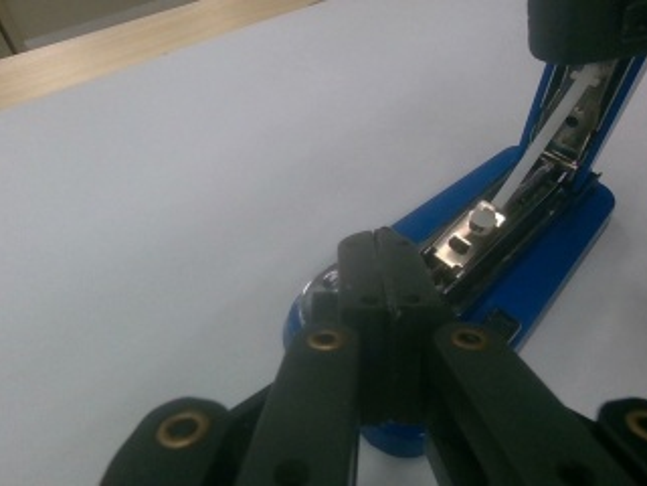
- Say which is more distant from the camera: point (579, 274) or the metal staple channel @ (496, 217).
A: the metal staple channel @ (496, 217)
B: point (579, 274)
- B
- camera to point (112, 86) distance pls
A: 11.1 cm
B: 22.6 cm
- B
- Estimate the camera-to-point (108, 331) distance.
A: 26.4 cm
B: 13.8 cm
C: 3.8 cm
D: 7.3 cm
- B
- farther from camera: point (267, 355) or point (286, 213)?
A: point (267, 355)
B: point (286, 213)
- B
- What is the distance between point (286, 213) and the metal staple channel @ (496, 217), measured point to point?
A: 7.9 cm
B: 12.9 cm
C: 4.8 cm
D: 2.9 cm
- A
